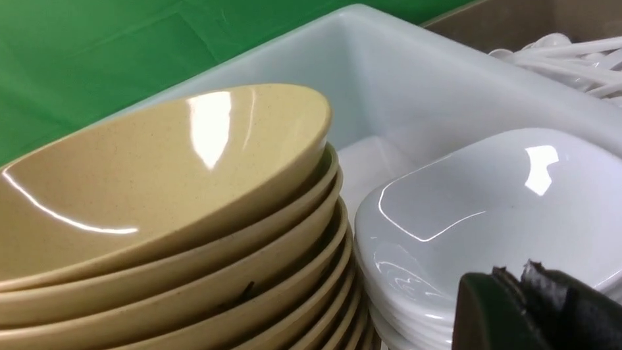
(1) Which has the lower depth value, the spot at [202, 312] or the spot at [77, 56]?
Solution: The spot at [202, 312].
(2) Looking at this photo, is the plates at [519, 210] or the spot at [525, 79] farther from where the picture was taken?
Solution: The spot at [525, 79].
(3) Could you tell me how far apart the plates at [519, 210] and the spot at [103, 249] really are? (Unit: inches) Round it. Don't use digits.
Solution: Nine inches.
